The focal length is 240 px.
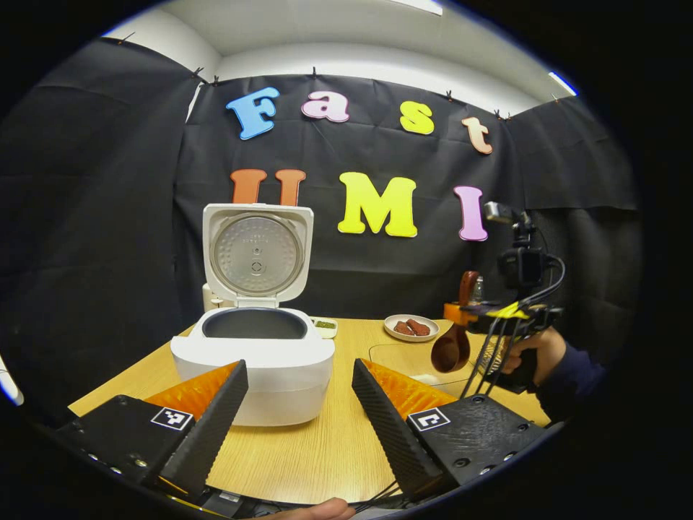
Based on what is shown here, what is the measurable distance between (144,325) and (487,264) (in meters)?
1.555

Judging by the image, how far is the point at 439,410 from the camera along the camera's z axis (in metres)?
0.074

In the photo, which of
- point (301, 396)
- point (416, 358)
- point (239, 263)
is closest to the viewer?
point (301, 396)

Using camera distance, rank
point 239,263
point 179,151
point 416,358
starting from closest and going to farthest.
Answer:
point 239,263 → point 416,358 → point 179,151

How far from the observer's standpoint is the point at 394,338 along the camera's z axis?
0.680 m

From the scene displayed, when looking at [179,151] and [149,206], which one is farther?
[179,151]

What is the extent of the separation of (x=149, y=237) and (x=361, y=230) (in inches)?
33.59

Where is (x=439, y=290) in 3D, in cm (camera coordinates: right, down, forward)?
(43.0, 15.3, 98.1)

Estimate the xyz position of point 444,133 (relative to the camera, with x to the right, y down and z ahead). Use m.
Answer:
(0.517, -0.700, 0.910)

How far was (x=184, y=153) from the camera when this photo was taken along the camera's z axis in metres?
0.743

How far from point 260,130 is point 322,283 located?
81.5cm

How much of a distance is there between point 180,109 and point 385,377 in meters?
1.246

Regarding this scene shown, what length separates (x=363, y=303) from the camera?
0.942m

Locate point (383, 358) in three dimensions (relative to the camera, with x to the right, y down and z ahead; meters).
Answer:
(0.106, 0.288, 0.547)

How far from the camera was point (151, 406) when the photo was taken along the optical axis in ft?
0.162

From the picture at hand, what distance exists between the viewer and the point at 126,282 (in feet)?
1.784

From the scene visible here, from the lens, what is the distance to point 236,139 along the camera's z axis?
804 mm

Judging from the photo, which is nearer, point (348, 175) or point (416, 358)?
point (416, 358)

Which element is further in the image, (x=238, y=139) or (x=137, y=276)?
(x=238, y=139)

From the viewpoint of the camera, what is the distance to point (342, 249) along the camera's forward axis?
3.010ft

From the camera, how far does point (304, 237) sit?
47.4 centimetres

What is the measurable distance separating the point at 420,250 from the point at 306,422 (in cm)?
83.7

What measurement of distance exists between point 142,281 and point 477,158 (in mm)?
1621
